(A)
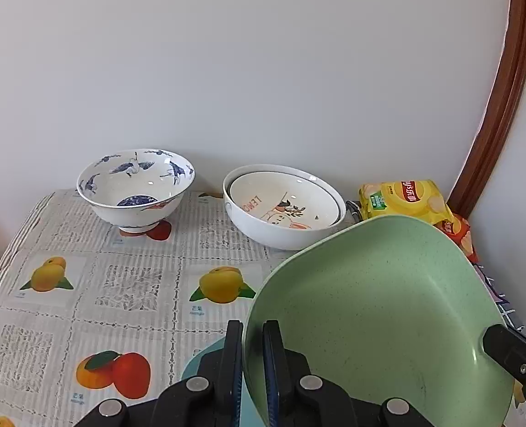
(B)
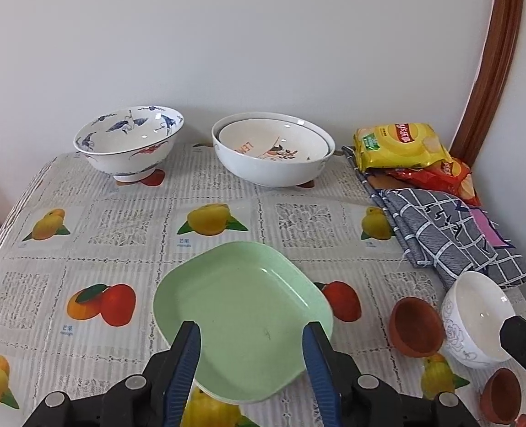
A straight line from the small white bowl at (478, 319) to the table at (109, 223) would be 0.504 m long.
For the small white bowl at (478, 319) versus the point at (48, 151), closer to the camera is the small white bowl at (478, 319).
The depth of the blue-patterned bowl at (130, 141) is 0.464 m.
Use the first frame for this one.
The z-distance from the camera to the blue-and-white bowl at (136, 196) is 0.446 m.
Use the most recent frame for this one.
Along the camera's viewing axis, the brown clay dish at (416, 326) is 0.262 m out.
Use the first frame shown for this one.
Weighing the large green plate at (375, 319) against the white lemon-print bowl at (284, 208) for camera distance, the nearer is the large green plate.
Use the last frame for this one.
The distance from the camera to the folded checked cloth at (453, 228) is 0.382 m.
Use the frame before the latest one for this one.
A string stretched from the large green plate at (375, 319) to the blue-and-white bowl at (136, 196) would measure 0.424 m.
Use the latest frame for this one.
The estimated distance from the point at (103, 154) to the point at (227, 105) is 0.265 m.
